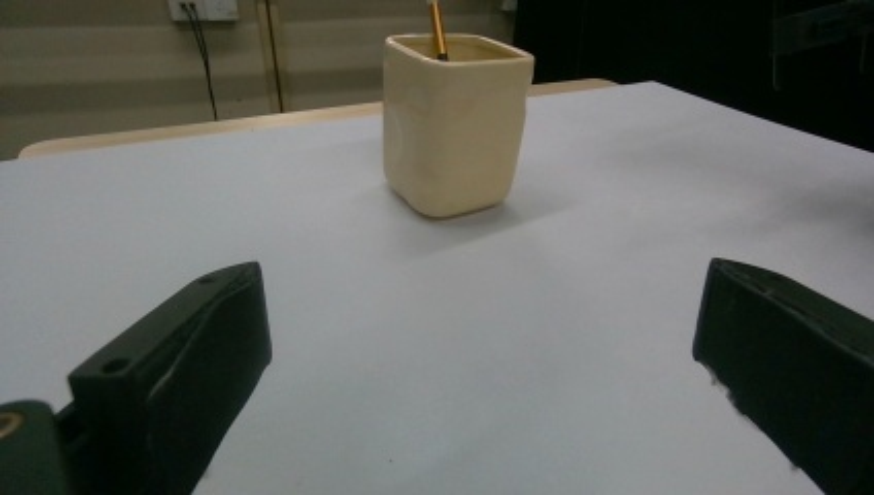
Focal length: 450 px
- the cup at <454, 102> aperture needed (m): 0.097
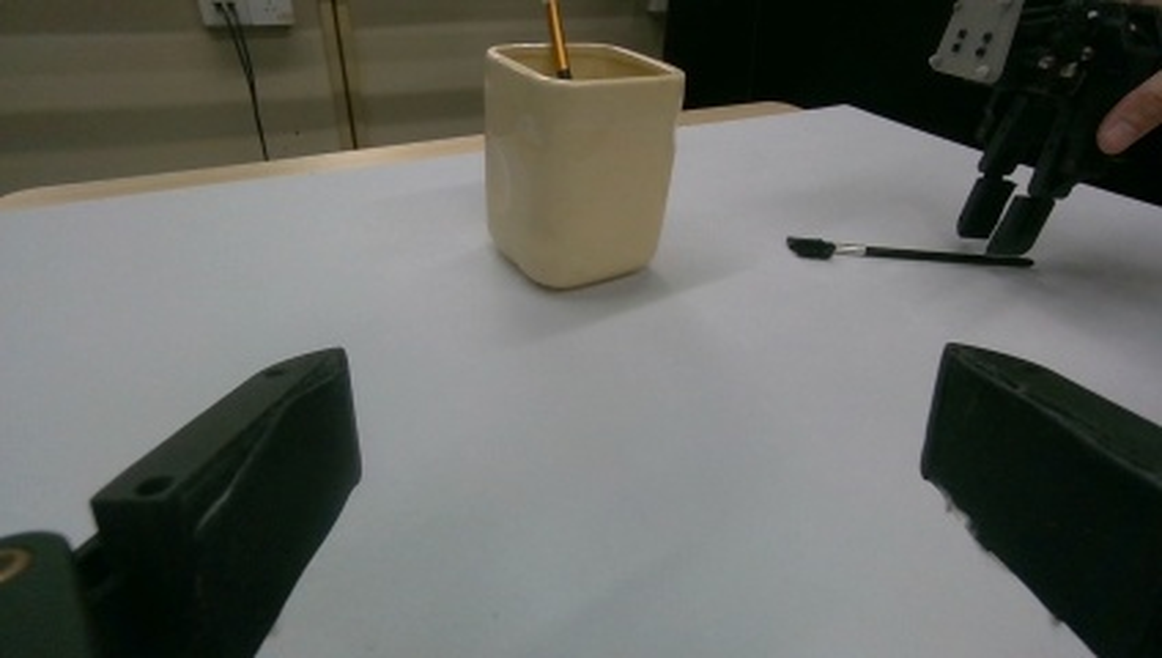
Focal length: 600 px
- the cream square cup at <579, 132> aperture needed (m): 0.098
